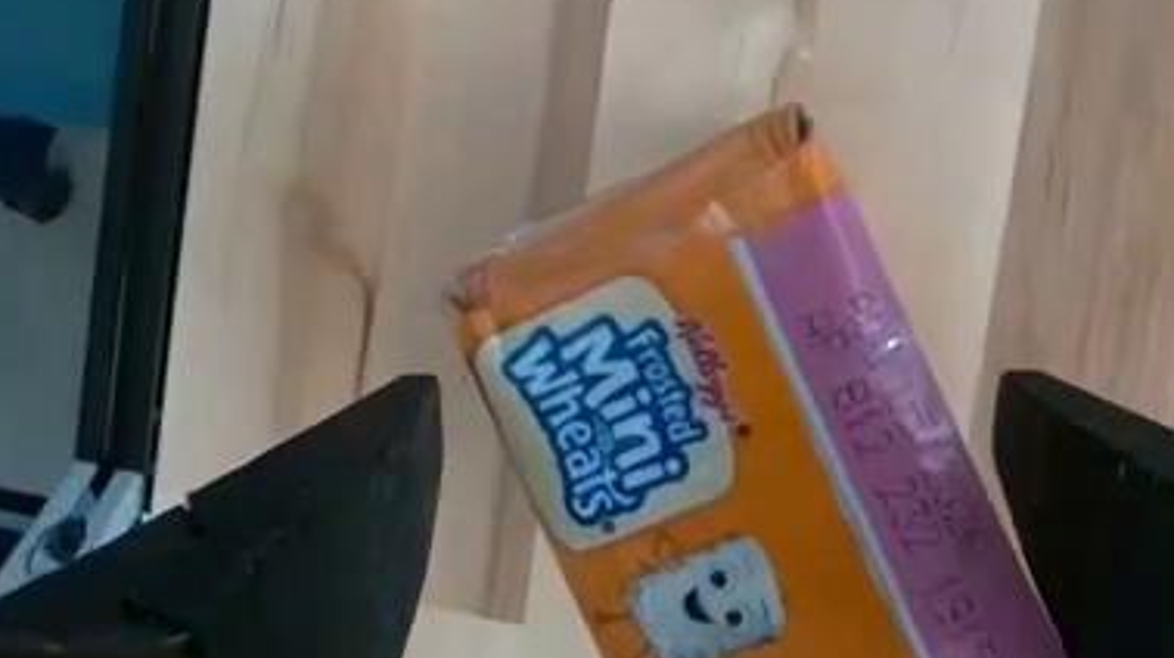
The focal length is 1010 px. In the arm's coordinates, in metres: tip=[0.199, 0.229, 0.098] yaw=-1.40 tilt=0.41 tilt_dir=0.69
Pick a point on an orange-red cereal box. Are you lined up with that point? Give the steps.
Orange-red cereal box: at (778, 495)
Going straight down, the gripper lands at: (729, 411)
Error right in the picture ≈ 0.006 m
Error up in the picture ≈ -0.005 m
Picture right, in the arm's axes = (cos(yaw), sin(yaw)) = (cos(-1.40), sin(-1.40)) = (0.170, -0.985)
Picture up, in the arm's axes = (-sin(yaw), cos(yaw)) = (0.985, 0.170)
Move = error right × picture right + error up × picture up = 0.006 × (0.170, -0.985) + (-0.005) × (0.985, 0.170) = (-0.004, -0.007) m
Target = tip + move = (0.199, 0.229) + (-0.004, -0.007) = (0.195, 0.222) m
Distance to move = √((-0.004)² + (-0.007)²) = 0.008 m
Lined up (within 0.02 m)? 0.008 < 0.02, so yes
